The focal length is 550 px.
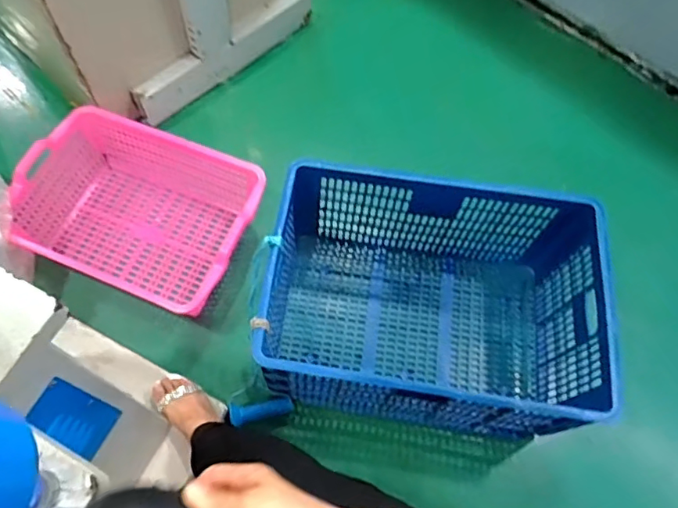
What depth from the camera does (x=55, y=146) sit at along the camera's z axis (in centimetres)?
116.3

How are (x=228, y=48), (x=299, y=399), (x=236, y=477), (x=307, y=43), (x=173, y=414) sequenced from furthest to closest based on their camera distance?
1. (x=307, y=43)
2. (x=228, y=48)
3. (x=299, y=399)
4. (x=173, y=414)
5. (x=236, y=477)

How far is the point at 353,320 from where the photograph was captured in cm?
119.4

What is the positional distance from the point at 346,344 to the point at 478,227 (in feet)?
1.199

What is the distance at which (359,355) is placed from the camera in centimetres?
116.2

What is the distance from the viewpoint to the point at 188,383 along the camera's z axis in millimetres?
1033

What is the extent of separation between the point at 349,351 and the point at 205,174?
525 mm

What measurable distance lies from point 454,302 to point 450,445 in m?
0.299

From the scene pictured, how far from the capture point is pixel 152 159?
4.172 feet

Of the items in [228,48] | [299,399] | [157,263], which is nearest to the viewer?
[299,399]

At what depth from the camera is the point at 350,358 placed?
3.795 ft

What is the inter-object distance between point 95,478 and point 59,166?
37.88 inches

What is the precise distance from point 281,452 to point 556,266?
2.141 feet

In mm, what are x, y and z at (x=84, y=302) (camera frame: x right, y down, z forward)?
(-555, 107, 1148)

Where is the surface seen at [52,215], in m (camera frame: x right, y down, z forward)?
(-0.654, -0.088, 1.195)

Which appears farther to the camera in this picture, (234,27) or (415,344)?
(234,27)

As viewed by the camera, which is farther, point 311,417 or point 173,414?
point 311,417

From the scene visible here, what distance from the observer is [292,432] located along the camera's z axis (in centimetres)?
107.6

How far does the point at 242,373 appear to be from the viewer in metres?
1.119

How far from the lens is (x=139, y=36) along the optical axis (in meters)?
1.255

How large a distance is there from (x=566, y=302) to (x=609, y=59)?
65.4cm

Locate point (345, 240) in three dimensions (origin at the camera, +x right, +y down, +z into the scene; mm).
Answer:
(13, -31, 1235)

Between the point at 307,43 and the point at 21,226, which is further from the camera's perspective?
the point at 307,43
